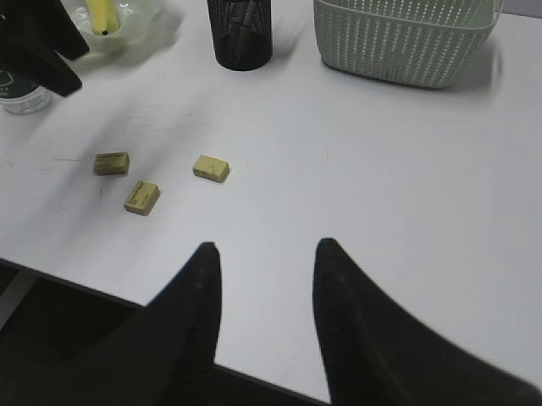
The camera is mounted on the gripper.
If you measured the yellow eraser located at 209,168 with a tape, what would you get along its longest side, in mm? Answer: 34 millimetres
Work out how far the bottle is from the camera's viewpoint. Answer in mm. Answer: 468 millimetres
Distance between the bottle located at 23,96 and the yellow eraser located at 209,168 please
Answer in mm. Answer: 235 millimetres
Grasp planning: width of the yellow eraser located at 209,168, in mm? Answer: 22 millimetres
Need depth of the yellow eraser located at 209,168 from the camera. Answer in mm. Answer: 420 millimetres
